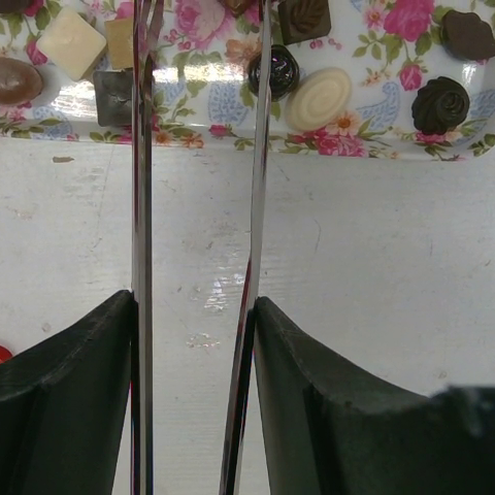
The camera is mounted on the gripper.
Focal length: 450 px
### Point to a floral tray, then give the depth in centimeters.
(377, 142), 24 centimetres

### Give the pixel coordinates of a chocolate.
(318, 99)

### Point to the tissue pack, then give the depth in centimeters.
There isn't a tissue pack in this view.

